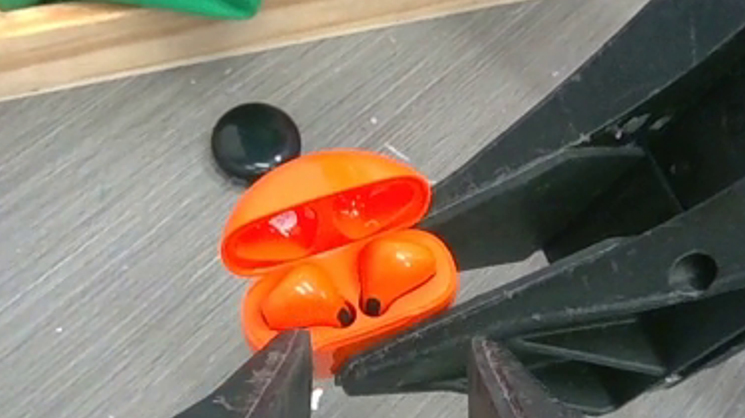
remaining stroke from fingertips to the orange charging case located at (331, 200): 3.1 cm
fingertip plane to the tiny orange earbud located at (399, 263): 2.4 cm
the orange charging case left/right of gripper: left
lateral move to align with the tiny orange earbud located at (399, 263): right 0.3 cm
